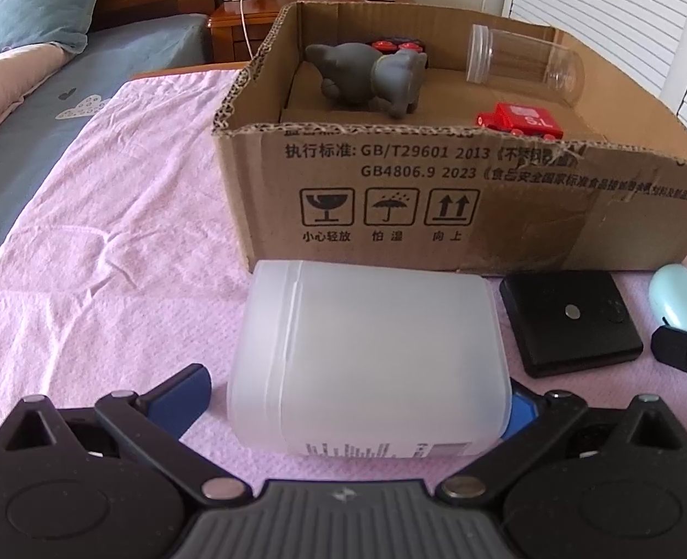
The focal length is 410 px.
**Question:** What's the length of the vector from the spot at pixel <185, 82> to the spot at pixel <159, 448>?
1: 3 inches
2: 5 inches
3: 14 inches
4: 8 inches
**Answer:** 3: 14 inches

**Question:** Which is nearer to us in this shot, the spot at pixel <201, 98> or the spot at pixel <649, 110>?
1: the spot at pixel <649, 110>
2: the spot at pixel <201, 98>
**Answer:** 1: the spot at pixel <649, 110>

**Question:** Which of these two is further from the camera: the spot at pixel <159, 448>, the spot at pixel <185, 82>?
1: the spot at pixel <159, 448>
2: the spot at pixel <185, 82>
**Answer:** 2: the spot at pixel <185, 82>

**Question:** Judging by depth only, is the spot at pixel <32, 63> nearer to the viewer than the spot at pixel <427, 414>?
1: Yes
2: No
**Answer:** 2: No

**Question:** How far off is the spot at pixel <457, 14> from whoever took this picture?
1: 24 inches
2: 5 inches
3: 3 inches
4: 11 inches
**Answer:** 4: 11 inches

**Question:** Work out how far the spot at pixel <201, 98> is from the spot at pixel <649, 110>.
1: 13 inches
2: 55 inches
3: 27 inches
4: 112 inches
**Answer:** 1: 13 inches

